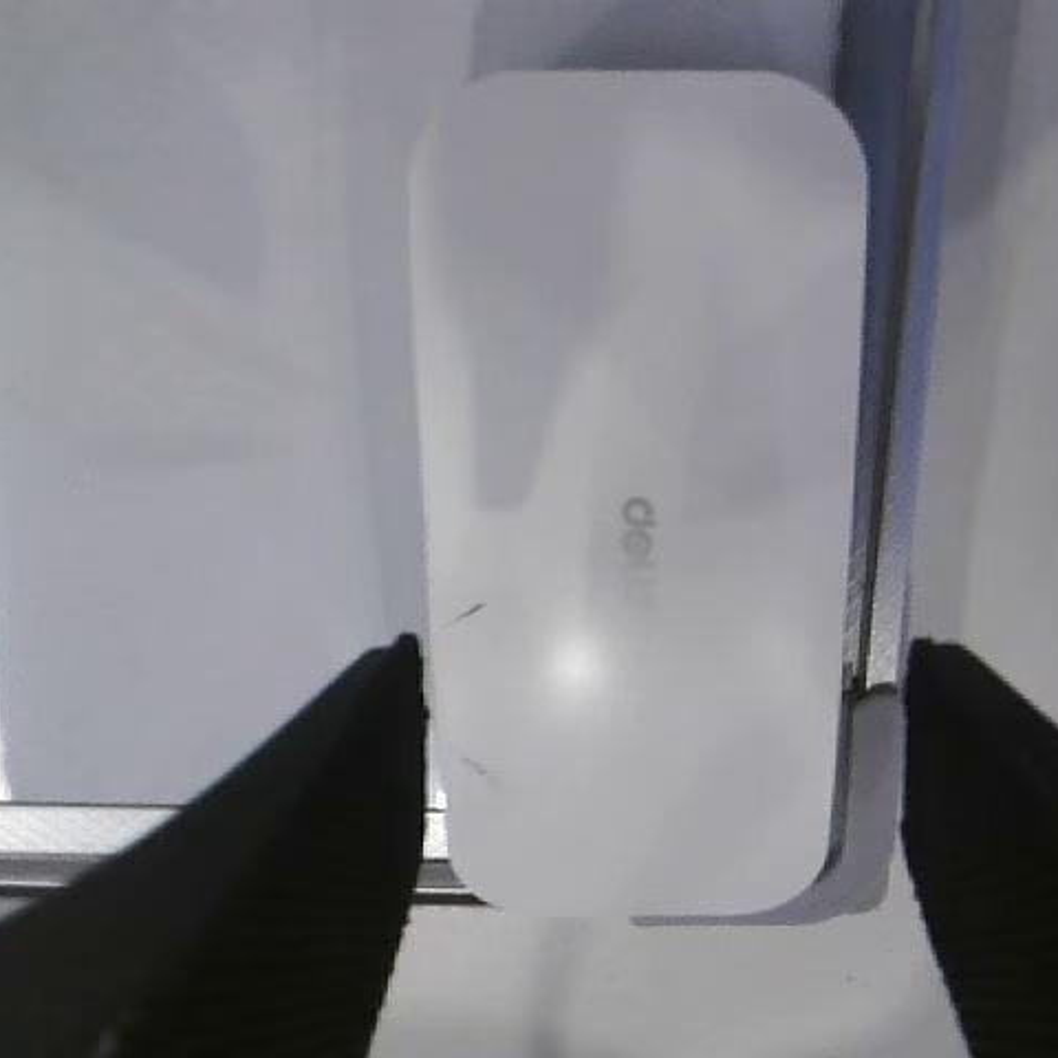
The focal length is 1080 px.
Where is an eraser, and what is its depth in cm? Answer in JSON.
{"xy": [631, 486], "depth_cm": 15.3}
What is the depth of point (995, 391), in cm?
18.9
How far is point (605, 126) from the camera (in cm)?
14.3
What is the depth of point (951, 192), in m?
0.178
